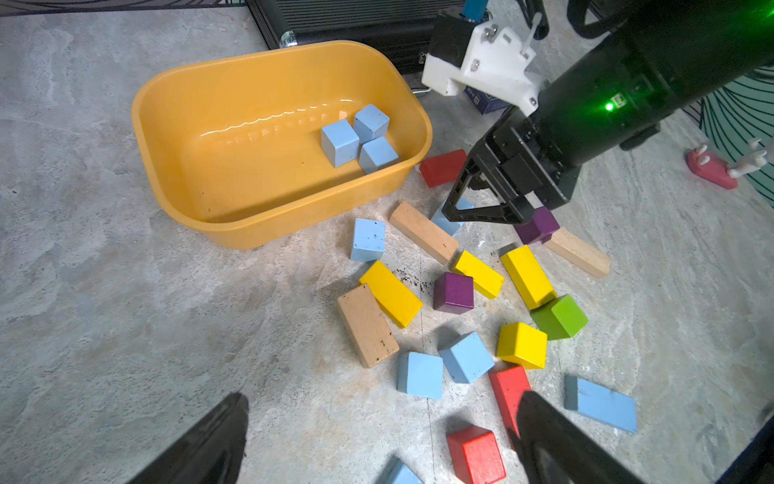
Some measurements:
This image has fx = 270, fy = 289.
[INFO] the yellow bin located at x=229, y=119 ↔ the blue cube located at x=340, y=140 distance: 121 millimeters.
[INFO] the blue block located at x=589, y=399 width estimate: 29 millimeters.
[INFO] the blue cube located at x=340, y=140 width (real): 41 millimeters.
